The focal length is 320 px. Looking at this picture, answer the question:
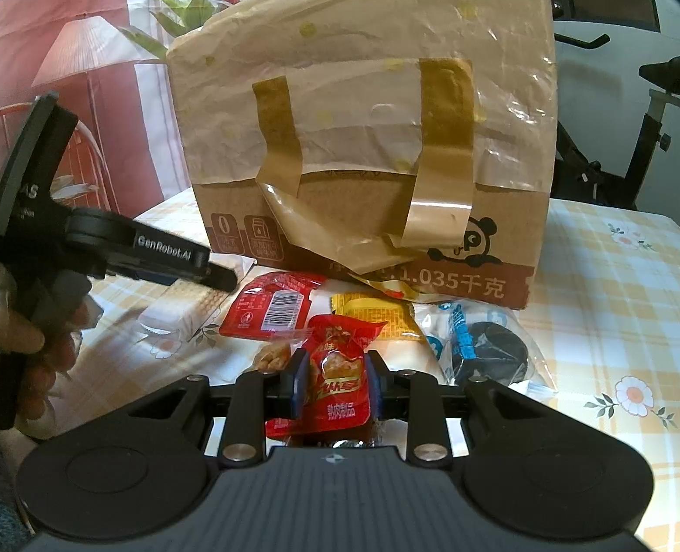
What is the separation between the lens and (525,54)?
11.2 cm

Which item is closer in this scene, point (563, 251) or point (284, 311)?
point (284, 311)

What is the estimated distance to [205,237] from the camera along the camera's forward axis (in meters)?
0.364

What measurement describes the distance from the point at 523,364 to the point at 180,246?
18.5cm

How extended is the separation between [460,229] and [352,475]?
0.119m

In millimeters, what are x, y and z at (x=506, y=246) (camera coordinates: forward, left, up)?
(175, -99, 18)

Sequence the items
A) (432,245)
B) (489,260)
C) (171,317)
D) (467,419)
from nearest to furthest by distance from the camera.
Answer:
(467,419), (432,245), (489,260), (171,317)

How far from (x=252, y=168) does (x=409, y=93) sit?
127mm

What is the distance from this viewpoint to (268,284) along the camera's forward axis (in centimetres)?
24.4

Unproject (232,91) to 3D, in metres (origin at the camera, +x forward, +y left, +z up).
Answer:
(0.192, 0.075, 0.129)

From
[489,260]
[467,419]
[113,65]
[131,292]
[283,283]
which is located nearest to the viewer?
[467,419]

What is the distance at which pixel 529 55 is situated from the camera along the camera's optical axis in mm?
112

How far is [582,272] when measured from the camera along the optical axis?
218mm

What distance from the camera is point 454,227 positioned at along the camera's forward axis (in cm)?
14.1

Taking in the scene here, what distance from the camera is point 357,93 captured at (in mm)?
162

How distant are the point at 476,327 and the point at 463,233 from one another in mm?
47

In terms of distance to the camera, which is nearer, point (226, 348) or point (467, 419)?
point (467, 419)

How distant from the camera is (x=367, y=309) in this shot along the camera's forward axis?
0.201 metres

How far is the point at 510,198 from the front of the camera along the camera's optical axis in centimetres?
15.9

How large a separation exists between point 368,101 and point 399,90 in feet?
0.062

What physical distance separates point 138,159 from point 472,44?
0.616 m

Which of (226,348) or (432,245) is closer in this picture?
(432,245)

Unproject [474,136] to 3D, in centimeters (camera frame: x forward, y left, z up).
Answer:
(14.8, -7.0, 7.3)
